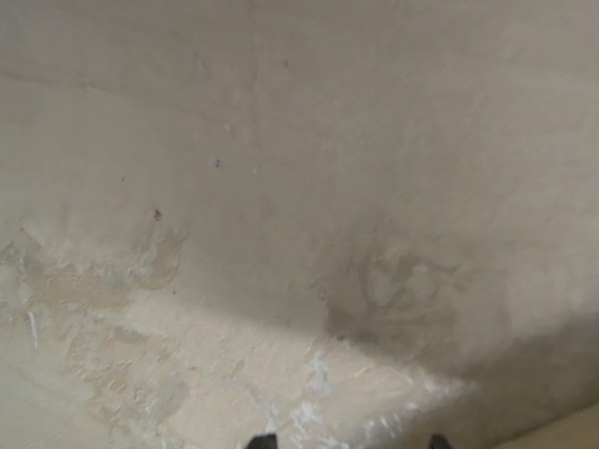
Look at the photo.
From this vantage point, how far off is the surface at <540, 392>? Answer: 10.5 cm.
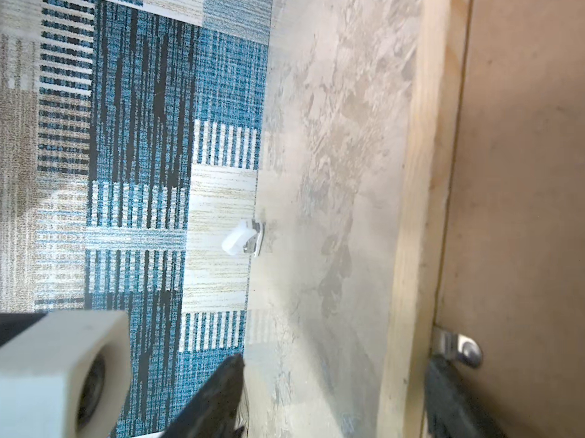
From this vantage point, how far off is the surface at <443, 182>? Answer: 10.5 cm.
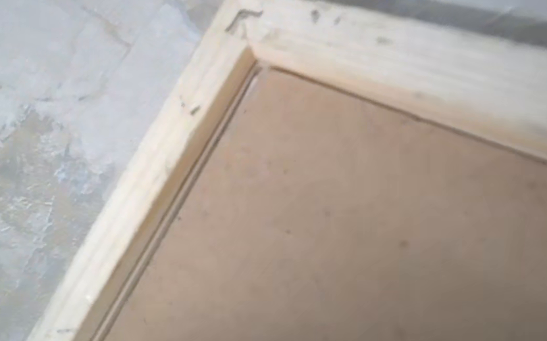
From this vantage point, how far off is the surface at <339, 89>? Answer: 12.6 cm.
